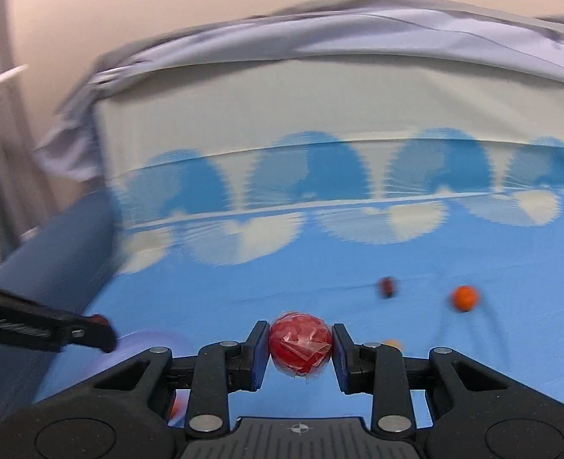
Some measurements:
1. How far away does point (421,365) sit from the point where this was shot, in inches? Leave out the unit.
3.4
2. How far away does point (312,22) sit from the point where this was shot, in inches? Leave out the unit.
22.3
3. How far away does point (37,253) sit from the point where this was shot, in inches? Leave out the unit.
19.5
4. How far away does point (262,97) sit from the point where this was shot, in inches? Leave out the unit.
25.2
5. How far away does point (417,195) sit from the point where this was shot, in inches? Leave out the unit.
26.0
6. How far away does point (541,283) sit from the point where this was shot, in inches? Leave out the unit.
14.3
